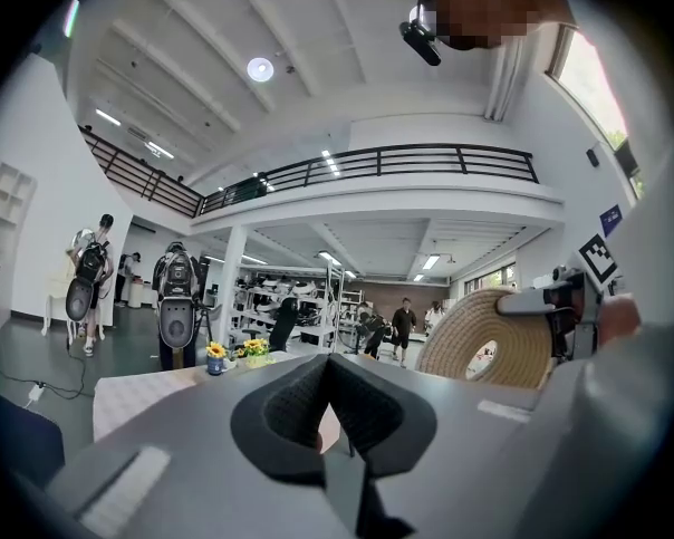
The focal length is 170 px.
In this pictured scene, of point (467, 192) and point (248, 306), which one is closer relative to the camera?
point (467, 192)

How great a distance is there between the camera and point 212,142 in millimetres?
4315

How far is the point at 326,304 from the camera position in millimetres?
2153

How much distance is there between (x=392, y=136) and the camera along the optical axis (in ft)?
8.425

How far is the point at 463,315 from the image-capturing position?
0.689 feet

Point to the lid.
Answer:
[485, 339]

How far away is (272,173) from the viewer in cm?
324.0

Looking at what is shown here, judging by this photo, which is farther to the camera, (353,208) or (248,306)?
(248,306)

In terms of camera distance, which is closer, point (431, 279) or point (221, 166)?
point (221, 166)

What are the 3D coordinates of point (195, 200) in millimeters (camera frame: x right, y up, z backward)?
(-4214, 2100, -3925)

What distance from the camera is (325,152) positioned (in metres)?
4.676

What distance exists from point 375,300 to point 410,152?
560.7 cm

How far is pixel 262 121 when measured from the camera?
3915 millimetres

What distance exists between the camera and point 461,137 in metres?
2.103

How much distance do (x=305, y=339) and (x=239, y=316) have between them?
2.061 m

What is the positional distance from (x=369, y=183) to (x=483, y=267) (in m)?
4.326

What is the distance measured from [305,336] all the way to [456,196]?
3.206 meters

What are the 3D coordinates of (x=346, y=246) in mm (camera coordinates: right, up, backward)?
(250, 617, -4395)
